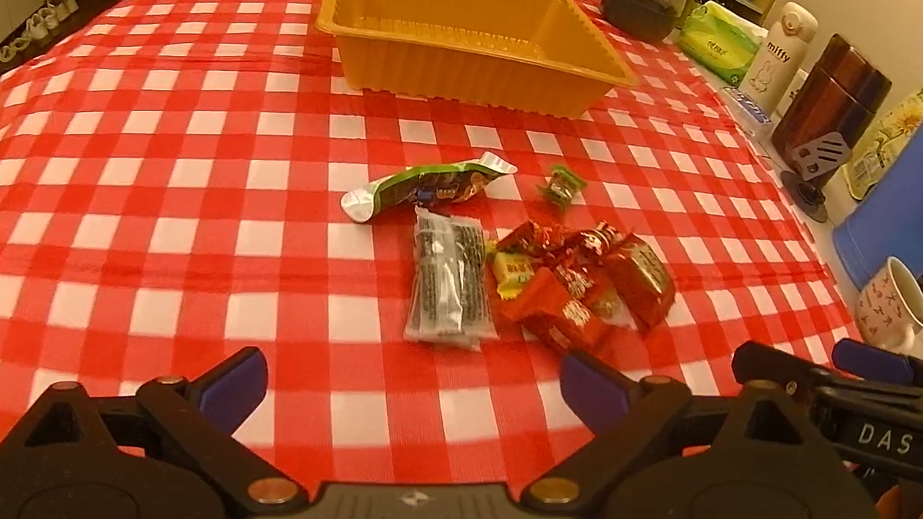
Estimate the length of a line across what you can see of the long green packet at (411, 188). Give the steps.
Actual size ≈ 12.3 cm
Edges: (341, 204), (515, 167)
Size in the image = sqrt((515 - 341)^2 + (204 - 167)^2) = 178 px
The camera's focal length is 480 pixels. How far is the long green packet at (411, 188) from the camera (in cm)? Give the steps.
Distance = focal length * actual size / size in the image = 480 * 12.3 / 178 = 33.2 cm
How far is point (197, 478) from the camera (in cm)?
5.9
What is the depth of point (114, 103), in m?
0.34
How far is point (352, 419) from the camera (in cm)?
22.5
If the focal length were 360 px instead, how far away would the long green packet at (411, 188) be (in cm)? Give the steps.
Distance = focal length * actual size / size in the image = 360 * 12.3 / 178 = 24.9 cm
